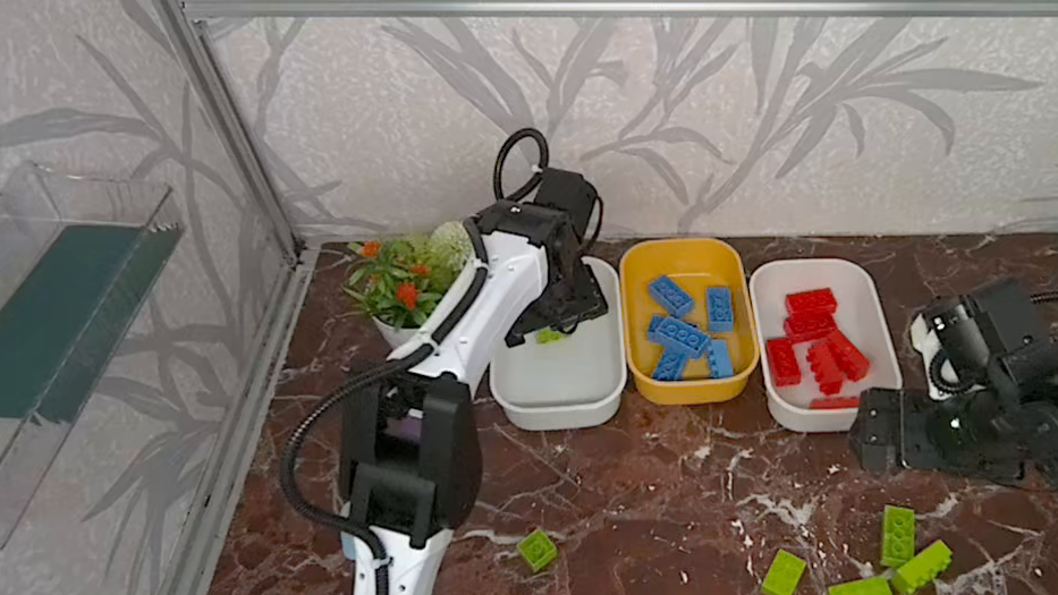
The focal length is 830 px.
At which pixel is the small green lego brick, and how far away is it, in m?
(786, 572), 0.901 m
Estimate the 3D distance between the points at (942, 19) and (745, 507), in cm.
63.4
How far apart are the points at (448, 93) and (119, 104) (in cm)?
36.4
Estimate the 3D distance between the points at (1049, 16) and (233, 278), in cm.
110.5
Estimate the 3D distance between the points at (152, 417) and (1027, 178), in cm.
117.8
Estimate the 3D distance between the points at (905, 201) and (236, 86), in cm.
92.4
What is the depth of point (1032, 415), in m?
0.516
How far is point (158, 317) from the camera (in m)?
0.969
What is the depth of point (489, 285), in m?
0.696
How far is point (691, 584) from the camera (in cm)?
90.3
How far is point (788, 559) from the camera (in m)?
0.908
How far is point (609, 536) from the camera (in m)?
0.939
